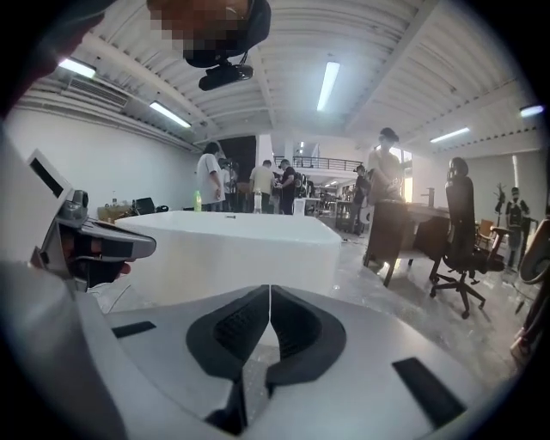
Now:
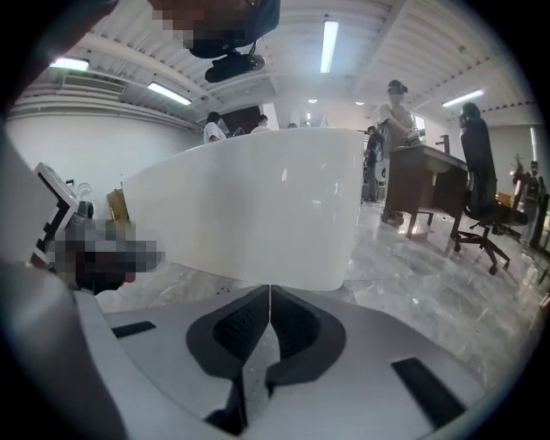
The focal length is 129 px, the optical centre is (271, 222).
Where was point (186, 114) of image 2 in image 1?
[184, 135]
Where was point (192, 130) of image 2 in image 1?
[188, 150]
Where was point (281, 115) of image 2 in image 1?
[276, 148]
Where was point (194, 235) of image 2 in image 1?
[187, 298]
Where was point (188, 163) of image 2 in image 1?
[181, 243]
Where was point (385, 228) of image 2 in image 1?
[365, 274]
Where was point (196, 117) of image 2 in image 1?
[194, 139]
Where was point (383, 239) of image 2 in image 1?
[361, 289]
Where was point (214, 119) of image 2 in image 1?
[213, 150]
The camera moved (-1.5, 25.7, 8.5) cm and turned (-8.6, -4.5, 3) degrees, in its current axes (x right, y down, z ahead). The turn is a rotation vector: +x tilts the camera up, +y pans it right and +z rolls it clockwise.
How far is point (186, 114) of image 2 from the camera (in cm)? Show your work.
Match in image 1: (184, 135)
Lens distortion: too large to triangulate
Depth by eye: about 284.7 cm
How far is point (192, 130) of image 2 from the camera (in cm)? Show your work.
Match in image 1: (188, 150)
Lens distortion: too large to triangulate
Depth by eye: about 360.6 cm
